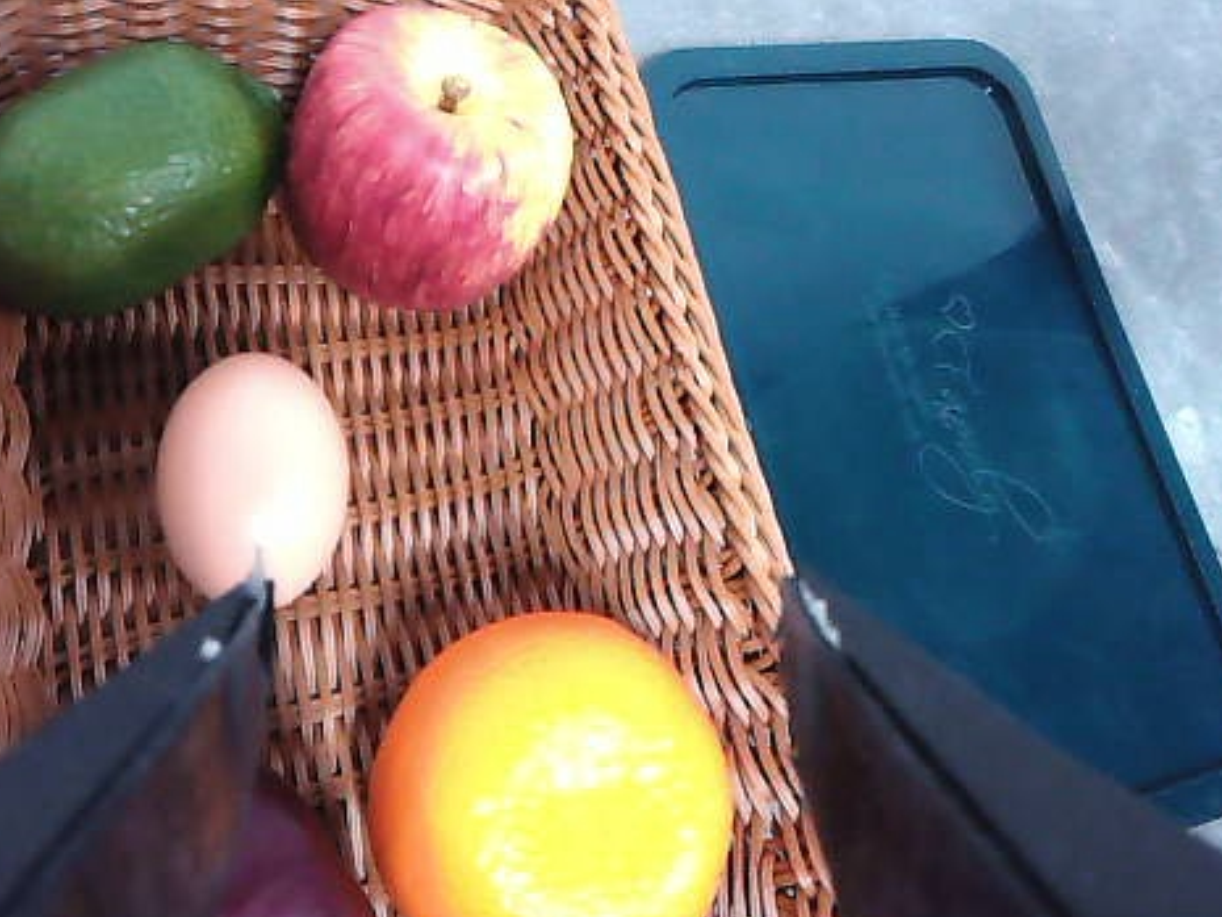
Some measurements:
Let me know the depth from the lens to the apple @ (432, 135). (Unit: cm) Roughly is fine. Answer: I'd say 28 centimetres.
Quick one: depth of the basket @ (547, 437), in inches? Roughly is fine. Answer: Maybe 13 inches.
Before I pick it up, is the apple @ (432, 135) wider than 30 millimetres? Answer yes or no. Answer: Yes
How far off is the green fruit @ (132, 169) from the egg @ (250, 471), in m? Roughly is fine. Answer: It comes to 0.07 metres.
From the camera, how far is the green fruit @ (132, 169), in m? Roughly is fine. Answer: Close to 0.27 metres.
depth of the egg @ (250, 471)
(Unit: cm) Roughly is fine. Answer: Estimated at 27 centimetres.
